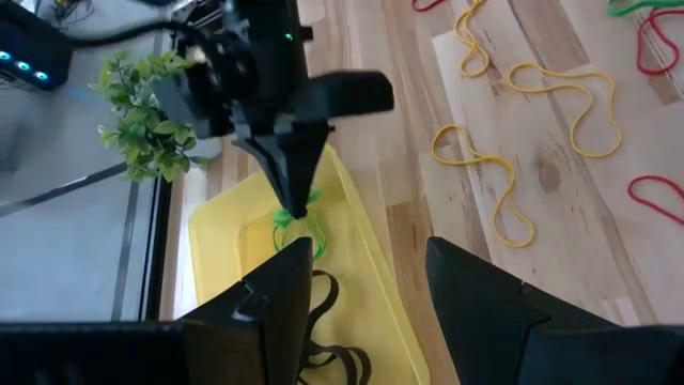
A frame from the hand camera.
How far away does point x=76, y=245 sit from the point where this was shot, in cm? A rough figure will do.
Around 211 cm.
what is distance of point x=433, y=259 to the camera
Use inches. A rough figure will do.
Around 4 in.
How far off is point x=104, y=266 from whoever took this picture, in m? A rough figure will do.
Around 1.94 m.
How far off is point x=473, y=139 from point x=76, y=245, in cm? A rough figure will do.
Around 253 cm.
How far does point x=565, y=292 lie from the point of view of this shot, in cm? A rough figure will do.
Around 28 cm.
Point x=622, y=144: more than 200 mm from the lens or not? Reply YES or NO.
YES.
